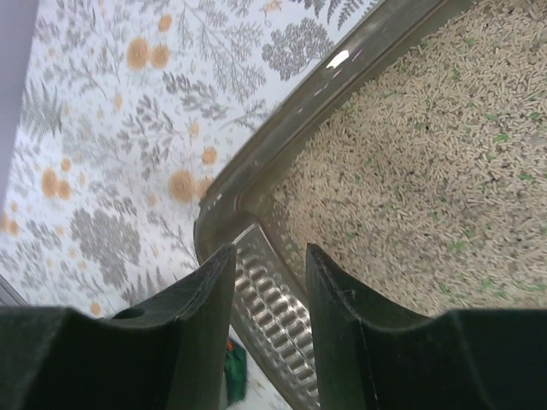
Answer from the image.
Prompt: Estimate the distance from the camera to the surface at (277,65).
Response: About 0.333 metres

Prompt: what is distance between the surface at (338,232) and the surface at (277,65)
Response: About 0.176 metres

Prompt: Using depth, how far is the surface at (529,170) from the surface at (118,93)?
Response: About 0.457 metres

